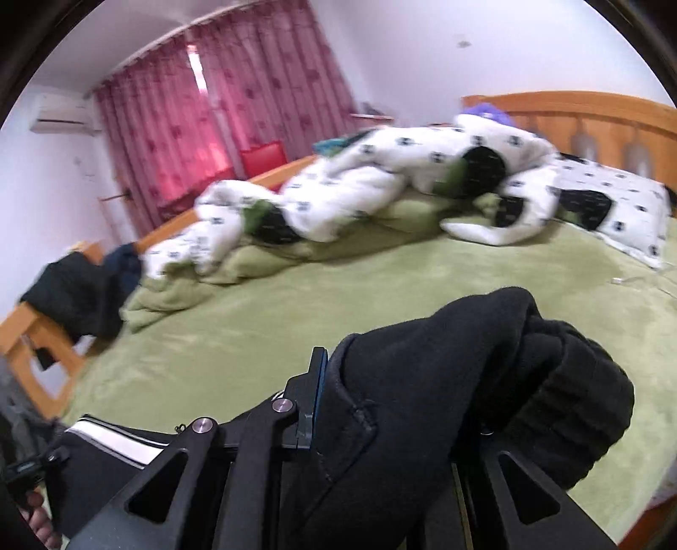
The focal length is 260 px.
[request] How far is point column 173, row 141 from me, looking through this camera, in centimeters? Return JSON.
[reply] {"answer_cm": 171.1}
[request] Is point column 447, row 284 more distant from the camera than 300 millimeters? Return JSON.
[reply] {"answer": true}
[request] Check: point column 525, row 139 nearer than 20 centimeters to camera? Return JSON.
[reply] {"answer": false}
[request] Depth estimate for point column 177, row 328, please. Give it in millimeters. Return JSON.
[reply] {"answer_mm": 646}
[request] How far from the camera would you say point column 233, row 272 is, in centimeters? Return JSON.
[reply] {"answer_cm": 72.1}
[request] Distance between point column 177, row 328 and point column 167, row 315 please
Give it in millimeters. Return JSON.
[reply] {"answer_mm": 160}
